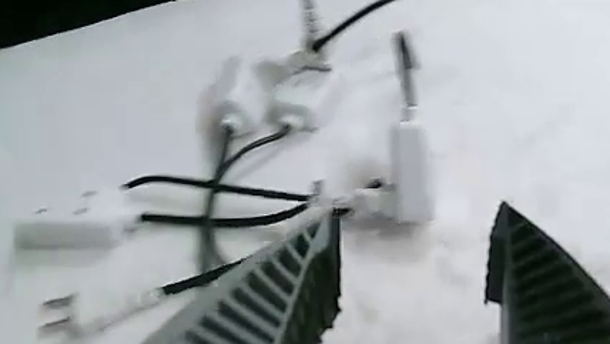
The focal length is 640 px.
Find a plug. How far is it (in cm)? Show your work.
Position in the image: (97, 219)
Opposite edges: (76, 199), (76, 247)
Size in the image = 247 − 199 = 48 px
Physical size ≈ 2.5 cm
Depth = focal length × physical size / size in the image = 640 × 2.5 / 48 = 33.3 cm
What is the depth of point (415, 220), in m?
0.314
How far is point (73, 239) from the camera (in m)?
0.329
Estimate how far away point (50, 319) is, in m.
0.304
